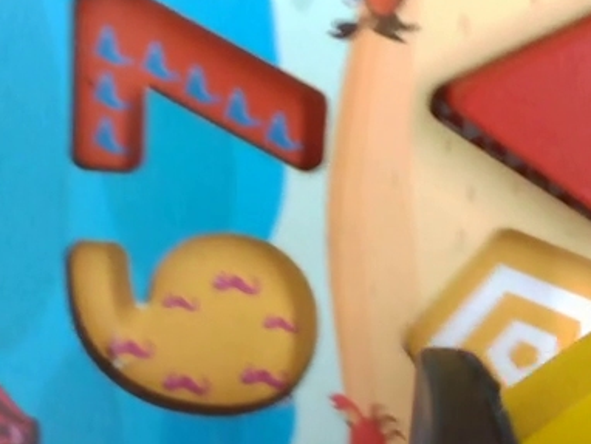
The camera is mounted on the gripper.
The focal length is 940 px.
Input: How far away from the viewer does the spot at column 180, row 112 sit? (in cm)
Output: Approximately 14.2 cm.
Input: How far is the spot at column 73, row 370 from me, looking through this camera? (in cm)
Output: It's about 15.1 cm away.
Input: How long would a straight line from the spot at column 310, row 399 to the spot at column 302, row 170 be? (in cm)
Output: Just about 3.7 cm.
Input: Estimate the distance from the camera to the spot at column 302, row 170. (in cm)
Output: Maybe 14.3 cm.
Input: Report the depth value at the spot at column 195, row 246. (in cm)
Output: That's 14.7 cm.
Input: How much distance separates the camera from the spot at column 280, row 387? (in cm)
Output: Looks like 15.1 cm.
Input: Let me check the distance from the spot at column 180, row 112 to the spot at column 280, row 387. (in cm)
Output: Estimated: 4.7 cm.
